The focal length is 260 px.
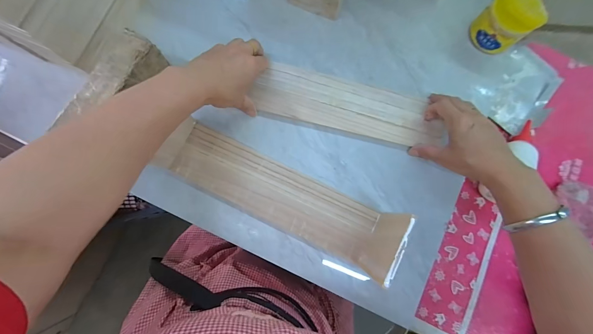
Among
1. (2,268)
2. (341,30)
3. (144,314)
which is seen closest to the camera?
(2,268)

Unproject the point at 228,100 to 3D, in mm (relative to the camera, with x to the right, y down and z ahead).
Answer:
(-86, -84, 323)

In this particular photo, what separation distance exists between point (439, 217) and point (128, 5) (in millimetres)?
609

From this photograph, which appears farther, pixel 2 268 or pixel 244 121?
pixel 244 121

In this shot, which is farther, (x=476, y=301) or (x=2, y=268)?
(x=476, y=301)

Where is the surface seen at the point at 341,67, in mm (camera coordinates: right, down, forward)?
(78, -170, 440)

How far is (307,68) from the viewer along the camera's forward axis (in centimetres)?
43.4

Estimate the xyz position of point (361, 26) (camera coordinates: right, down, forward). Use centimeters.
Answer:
(11.5, -24.8, 45.3)

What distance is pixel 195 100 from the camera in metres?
0.278

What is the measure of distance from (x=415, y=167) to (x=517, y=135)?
0.196 metres

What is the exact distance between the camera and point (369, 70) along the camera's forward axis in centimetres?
44.2

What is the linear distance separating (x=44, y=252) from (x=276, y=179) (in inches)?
10.49

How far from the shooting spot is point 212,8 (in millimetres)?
453

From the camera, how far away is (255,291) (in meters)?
0.404

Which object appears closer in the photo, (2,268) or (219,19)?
(2,268)

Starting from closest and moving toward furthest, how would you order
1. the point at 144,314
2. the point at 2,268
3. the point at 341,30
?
the point at 2,268 → the point at 144,314 → the point at 341,30

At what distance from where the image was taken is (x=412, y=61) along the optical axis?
44.6 cm

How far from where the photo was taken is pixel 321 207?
0.401m

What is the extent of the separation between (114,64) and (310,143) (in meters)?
0.283

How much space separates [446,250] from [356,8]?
0.439m

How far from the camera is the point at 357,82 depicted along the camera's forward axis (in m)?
0.430

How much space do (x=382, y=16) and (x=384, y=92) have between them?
14.5 centimetres

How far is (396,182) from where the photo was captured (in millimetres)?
415
